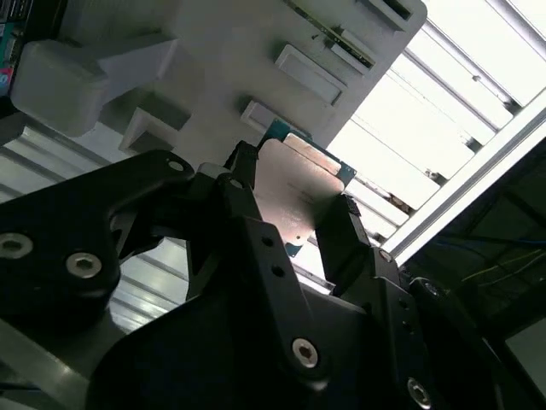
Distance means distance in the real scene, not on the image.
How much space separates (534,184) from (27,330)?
145.7cm

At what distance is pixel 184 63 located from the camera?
254 mm

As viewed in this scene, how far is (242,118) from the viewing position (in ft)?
0.859

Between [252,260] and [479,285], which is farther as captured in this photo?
[479,285]

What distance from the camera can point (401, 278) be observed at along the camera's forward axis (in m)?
0.116

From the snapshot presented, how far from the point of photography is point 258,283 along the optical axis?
2.88 inches

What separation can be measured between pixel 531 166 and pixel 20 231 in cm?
141.3

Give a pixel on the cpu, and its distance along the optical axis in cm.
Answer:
(294, 192), 15.3 cm

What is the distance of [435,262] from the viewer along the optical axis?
4.390ft

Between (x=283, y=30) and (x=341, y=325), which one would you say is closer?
(x=341, y=325)

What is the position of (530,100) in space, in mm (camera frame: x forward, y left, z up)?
(271, -210, 83)

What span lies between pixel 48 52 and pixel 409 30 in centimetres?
22.6

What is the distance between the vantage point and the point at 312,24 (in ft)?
0.784

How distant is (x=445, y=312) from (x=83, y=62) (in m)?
0.161

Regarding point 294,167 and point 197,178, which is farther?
point 294,167

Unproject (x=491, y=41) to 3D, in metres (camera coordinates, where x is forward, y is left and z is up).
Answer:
(0.250, -0.165, 0.121)

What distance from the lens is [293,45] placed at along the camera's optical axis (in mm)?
246

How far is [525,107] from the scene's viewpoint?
273 millimetres
